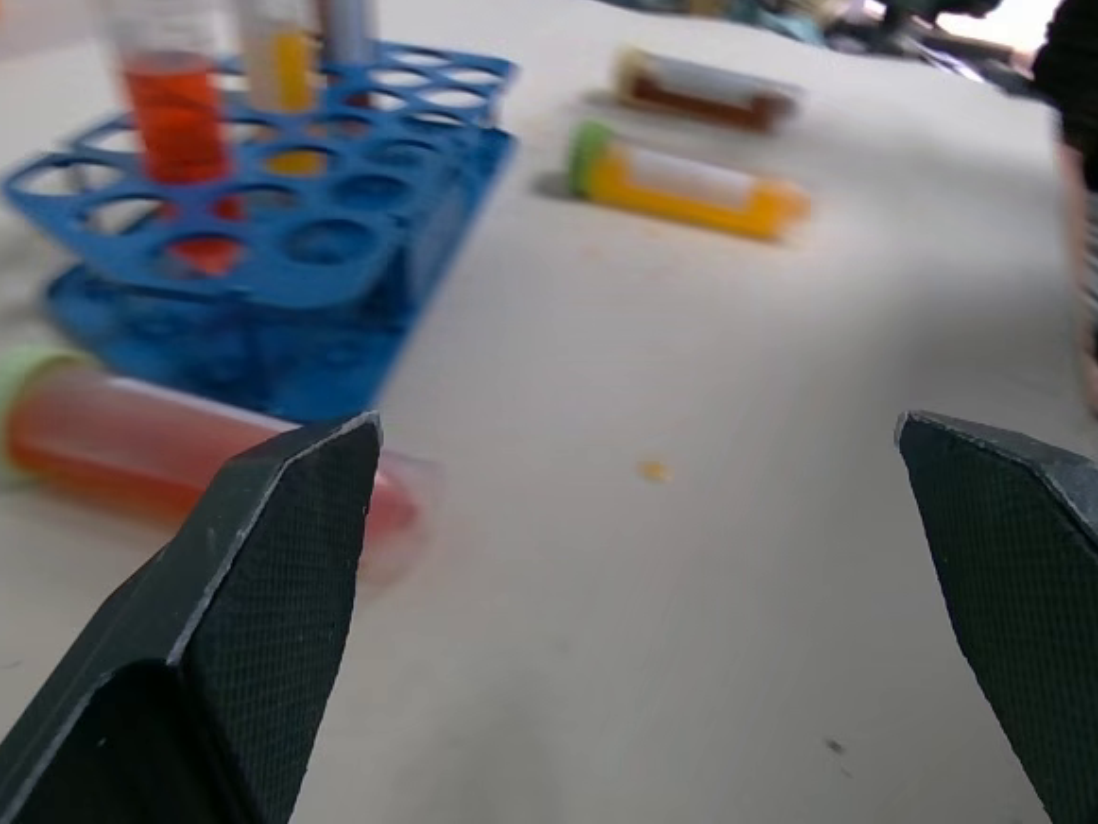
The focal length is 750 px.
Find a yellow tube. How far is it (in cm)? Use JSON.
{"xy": [617, 172], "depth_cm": 34.7}
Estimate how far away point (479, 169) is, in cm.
36.2
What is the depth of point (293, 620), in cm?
7.2
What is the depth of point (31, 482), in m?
0.194
